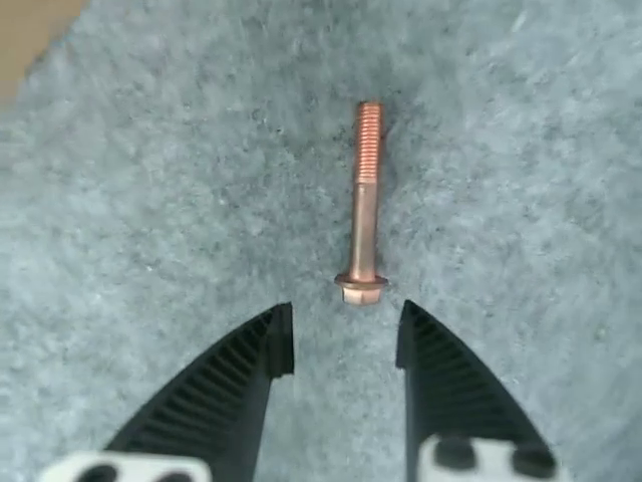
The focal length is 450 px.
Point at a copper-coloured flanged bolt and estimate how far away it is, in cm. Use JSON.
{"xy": [363, 197], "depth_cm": 17.0}
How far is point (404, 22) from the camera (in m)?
0.167
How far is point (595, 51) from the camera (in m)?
0.172
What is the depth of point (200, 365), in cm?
10.3
